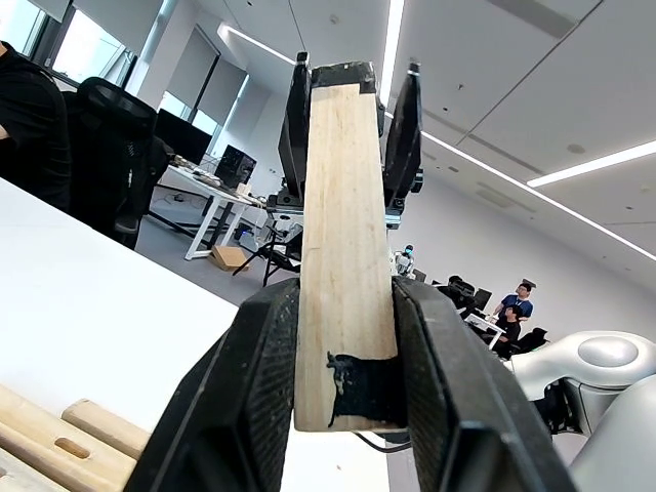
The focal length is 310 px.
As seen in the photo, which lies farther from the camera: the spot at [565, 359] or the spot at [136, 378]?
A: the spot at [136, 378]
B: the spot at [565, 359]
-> A
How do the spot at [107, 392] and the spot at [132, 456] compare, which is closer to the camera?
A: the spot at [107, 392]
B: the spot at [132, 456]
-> B
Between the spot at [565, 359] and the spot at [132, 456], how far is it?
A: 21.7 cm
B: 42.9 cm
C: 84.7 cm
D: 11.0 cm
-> B
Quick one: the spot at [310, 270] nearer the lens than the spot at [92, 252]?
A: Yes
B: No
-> A
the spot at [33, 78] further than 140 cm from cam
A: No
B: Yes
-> A
